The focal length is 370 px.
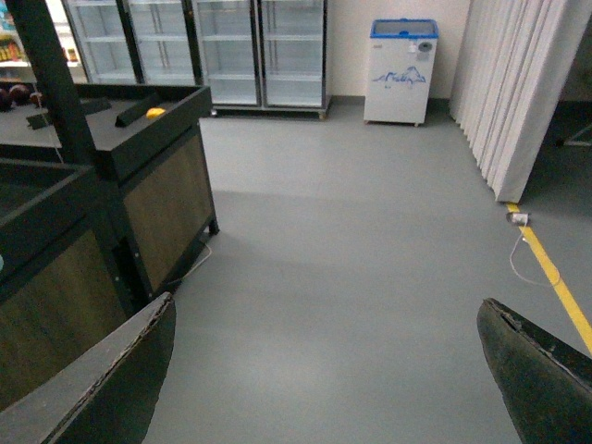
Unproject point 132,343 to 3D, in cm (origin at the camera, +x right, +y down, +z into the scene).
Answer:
(-3.4, 2.5, 7.7)

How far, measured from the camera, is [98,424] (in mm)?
68

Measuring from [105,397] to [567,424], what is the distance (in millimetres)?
89

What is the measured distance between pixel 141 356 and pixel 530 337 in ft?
0.280

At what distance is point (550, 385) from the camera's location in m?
0.074

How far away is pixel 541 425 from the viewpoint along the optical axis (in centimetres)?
7.8

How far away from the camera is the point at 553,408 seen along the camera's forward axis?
0.243ft

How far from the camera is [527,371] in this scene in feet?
0.264

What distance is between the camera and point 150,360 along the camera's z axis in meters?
0.084

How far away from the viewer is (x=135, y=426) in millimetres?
80

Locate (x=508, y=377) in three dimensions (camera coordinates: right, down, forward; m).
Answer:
(0.050, 0.036, 0.087)

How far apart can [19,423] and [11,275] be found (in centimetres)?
85.2

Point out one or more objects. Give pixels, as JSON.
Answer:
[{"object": "small yellow fruit", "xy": [155, 113]}, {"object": "white chest freezer", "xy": [400, 69]}, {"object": "white curtain", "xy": [518, 92]}]

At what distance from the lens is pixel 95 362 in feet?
0.235
